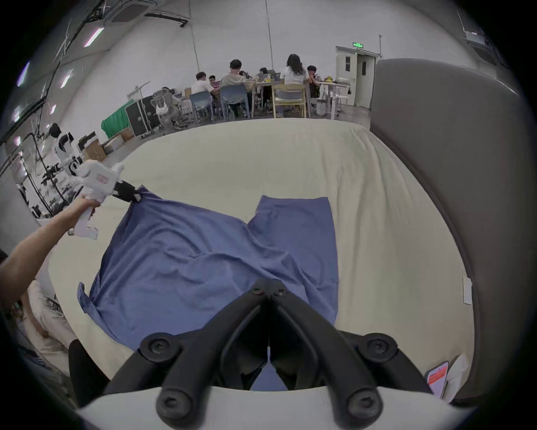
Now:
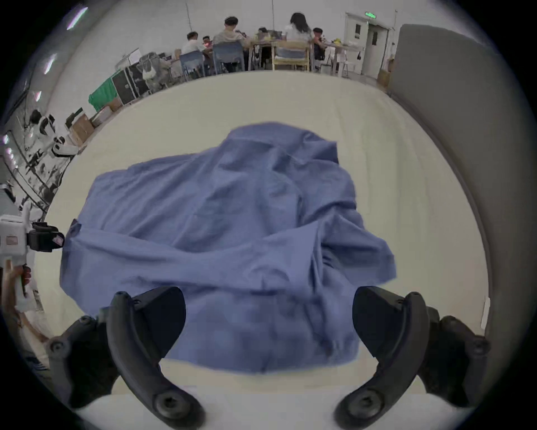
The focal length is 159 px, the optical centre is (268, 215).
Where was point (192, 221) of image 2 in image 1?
[232, 228]
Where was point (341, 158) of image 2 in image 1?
[322, 189]
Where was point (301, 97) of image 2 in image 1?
[296, 144]
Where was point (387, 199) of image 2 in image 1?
[352, 212]
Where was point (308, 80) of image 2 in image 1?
[303, 126]
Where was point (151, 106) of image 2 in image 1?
[174, 145]
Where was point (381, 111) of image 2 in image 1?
[359, 148]
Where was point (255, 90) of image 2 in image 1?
[262, 139]
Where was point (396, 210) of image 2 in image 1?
[358, 218]
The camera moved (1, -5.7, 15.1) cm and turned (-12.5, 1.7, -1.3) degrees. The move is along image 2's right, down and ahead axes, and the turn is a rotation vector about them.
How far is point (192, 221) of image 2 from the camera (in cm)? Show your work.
Same point in image 1: (232, 228)
Lens distortion: too large to triangulate
Estimated depth ≈ 19.6 cm
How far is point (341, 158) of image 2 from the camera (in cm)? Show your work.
Same point in image 1: (322, 189)
Lens distortion: too large to triangulate
Estimated depth ≈ 25.3 cm
